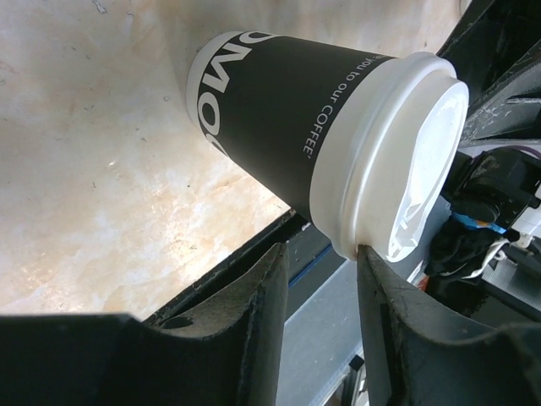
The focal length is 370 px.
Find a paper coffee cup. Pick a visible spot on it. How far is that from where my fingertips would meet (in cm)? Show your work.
Where the fingertips would meet: pixel (321, 250), depth: about 14.9 cm
Paper coffee cup: pixel (336, 120), depth: about 12.6 cm
Ahead = object depth - fingertip depth = 12.6 - 14.9 = -2.3 cm
Right of the fingertips: about 0.5 cm
Down from the fingertips: about -4.8 cm
Distance = sqrt(ahead^2 + right^2 + down^2) = sqrt((-2.3)^2 + 0.5^2 + (-4.8)^2) = 5.3 cm
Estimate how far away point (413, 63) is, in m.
0.126
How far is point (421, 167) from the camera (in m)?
0.135
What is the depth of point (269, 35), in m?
0.173
